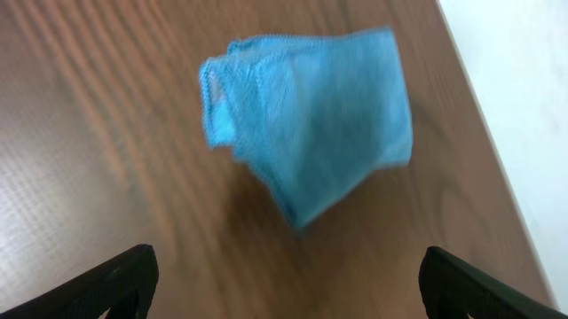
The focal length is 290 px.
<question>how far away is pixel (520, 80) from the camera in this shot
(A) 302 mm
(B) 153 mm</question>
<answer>A</answer>
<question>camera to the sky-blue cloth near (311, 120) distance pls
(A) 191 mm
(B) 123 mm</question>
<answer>A</answer>
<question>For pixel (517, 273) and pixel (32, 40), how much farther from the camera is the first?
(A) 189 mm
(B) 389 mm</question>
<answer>A</answer>
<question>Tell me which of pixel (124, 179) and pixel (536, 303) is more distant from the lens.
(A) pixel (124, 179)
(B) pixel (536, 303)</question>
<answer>A</answer>
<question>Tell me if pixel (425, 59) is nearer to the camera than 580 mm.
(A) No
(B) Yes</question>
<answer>B</answer>
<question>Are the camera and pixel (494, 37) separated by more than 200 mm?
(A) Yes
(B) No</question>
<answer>A</answer>
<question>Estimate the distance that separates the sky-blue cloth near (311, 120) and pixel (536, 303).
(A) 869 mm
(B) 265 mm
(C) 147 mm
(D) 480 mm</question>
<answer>C</answer>
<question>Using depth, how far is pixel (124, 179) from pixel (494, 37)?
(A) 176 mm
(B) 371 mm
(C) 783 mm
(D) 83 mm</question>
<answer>B</answer>
